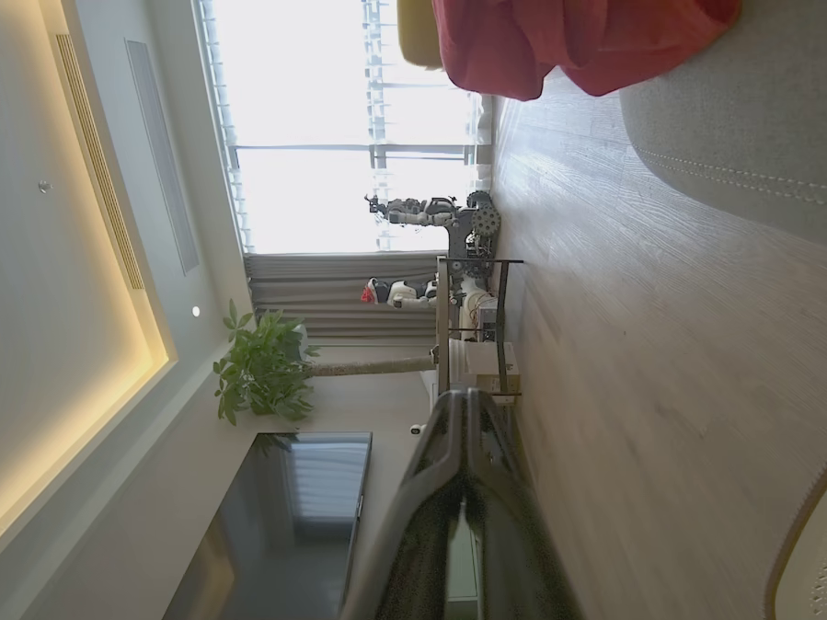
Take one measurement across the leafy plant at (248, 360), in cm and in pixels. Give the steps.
Physical span ~ 74.6 cm
Endpoints: (213, 363), (305, 357)
Span in pixels = sqrt((305 - 213)**2 + (363 - 357)**2) = 92 px
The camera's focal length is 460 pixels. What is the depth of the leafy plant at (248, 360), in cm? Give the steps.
Depth = focal length * physical span / span in pixels = 460 * 74.6 / 92 = 373.0 cm
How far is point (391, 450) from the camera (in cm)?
298.9
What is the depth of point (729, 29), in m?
0.248
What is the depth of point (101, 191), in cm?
301.9
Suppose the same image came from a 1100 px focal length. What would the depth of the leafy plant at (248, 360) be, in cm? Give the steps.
Depth = focal length * physical span / span in pixels = 1100 * 74.6 / 92 = 892.0 cm
